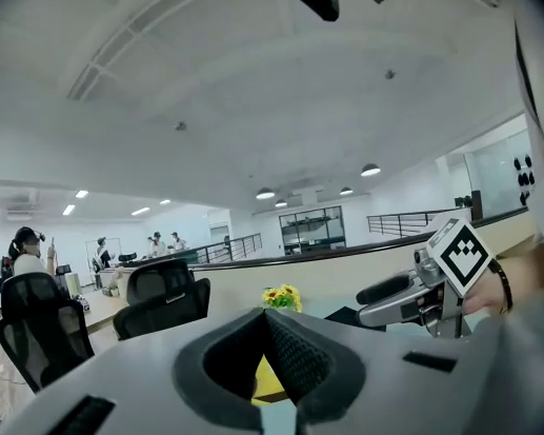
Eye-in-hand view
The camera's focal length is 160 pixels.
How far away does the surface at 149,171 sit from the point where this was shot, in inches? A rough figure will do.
About 93 inches from the camera.
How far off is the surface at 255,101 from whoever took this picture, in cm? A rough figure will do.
It's roughly 258 centimetres from the lens.
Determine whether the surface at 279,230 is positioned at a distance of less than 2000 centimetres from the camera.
yes
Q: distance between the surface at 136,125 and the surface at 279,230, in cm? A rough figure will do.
Around 645 centimetres.
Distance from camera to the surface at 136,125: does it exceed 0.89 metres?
yes
